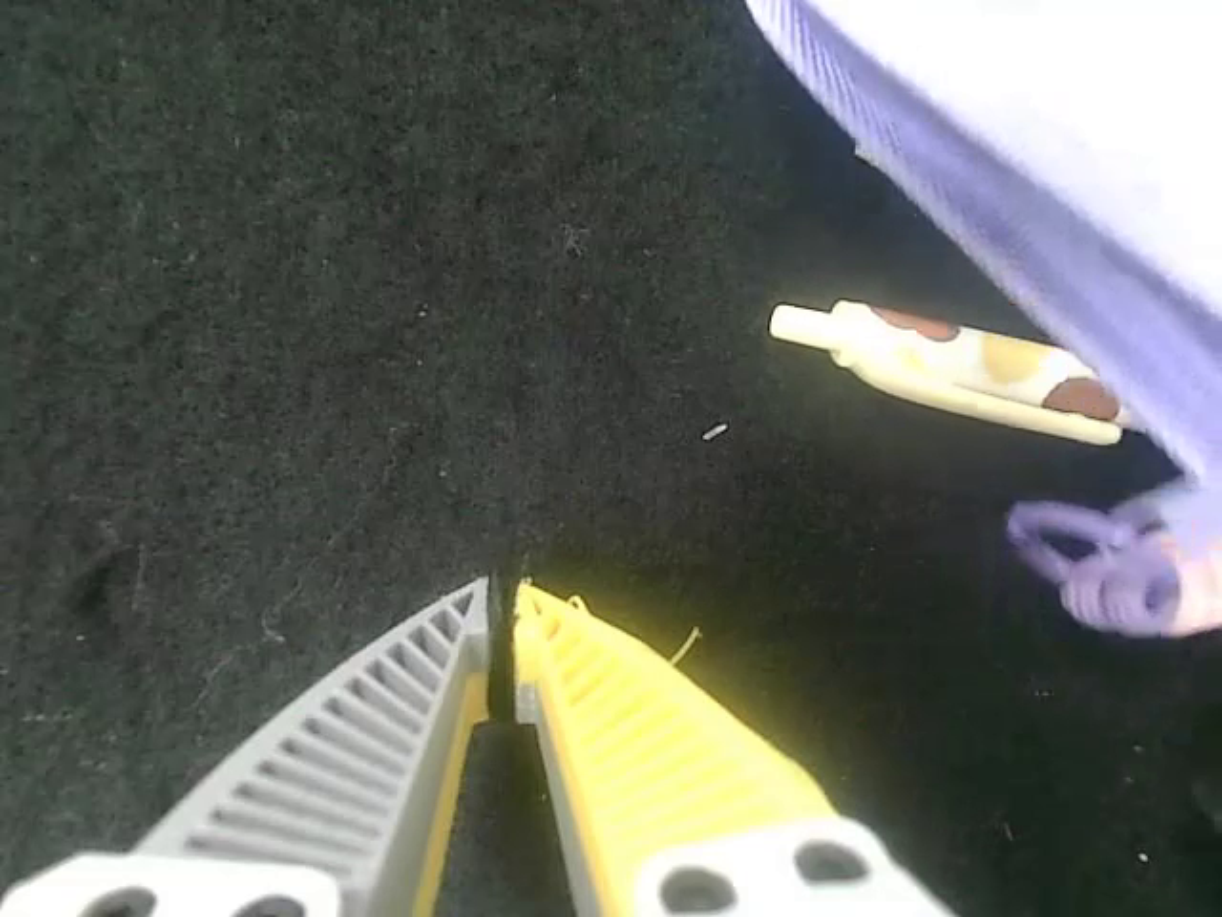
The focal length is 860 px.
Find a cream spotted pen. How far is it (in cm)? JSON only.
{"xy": [946, 365], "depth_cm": 14.7}
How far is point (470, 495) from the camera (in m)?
0.147
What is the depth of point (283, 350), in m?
0.149
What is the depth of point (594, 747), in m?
0.095
